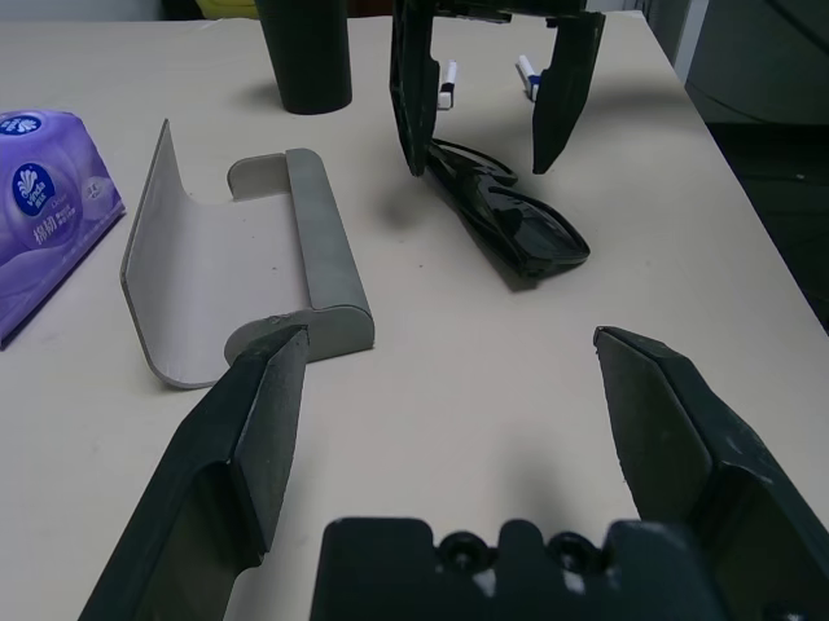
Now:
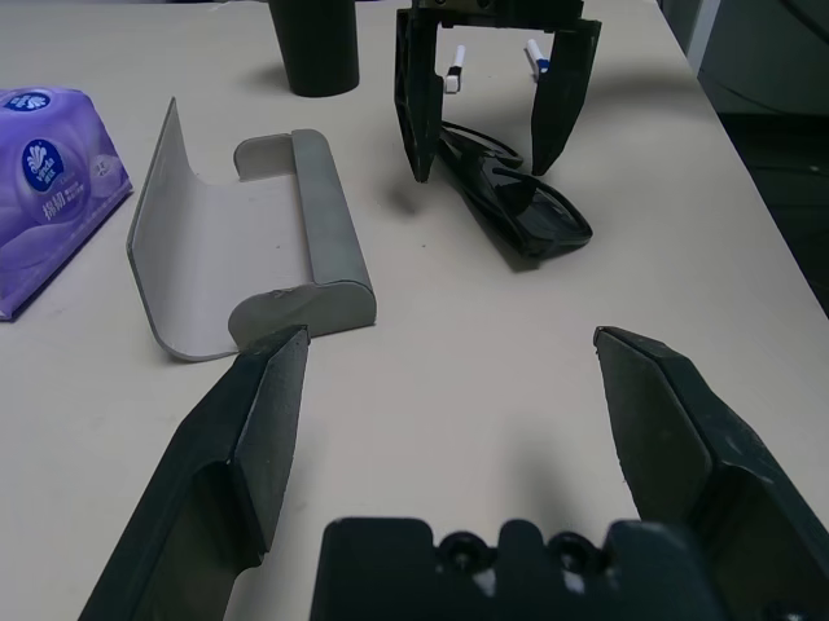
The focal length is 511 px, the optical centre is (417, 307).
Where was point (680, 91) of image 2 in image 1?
[671, 106]
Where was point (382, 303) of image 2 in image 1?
[380, 327]
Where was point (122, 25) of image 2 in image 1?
[113, 43]
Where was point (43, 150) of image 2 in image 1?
[34, 174]
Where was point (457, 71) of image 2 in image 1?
[450, 88]
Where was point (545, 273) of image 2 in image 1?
[544, 293]
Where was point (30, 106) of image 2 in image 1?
[20, 130]
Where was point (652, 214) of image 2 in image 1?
[648, 230]
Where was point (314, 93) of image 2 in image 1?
[307, 111]
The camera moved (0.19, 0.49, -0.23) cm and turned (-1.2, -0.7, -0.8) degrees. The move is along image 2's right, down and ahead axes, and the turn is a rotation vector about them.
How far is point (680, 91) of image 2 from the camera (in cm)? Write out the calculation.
In image 1: (671, 106)
Lens distortion: small
Corrected for the turn = (671, 106) rotated by (1.2, 0.7, 0.8) degrees = (684, 96)
Parallax in y = 96 - 91 = 5 px, too small to triangulate
Depth by eye: about 38.6 cm
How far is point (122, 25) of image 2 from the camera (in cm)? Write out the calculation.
In image 1: (113, 43)
Lens distortion: small
Corrected for the turn = (113, 43) rotated by (1.2, 0.7, 0.8) degrees = (122, 27)
Parallax in y = 27 - 25 = 2 px, too small to triangulate
Depth by eye: about 68.7 cm
